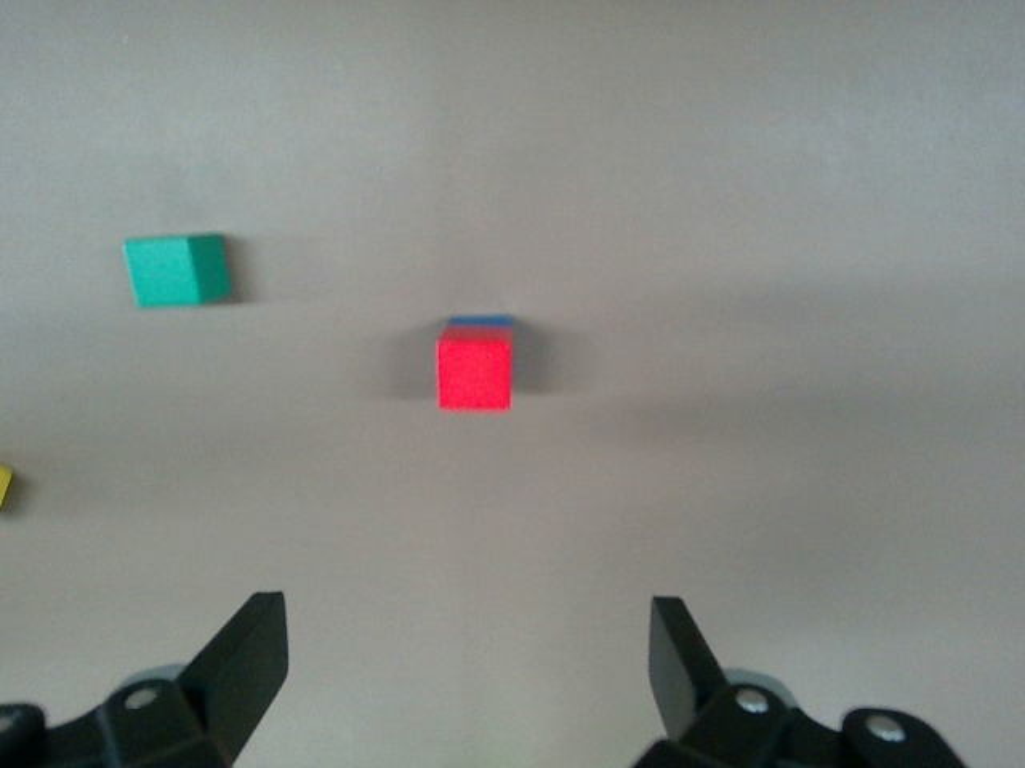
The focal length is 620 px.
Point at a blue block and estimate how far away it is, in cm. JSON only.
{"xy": [180, 271], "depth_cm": 44.6}
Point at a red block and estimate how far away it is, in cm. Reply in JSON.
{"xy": [474, 352], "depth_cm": 41.0}
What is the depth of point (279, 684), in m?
0.147
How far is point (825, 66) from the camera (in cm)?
44.8
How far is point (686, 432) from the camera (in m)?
0.531
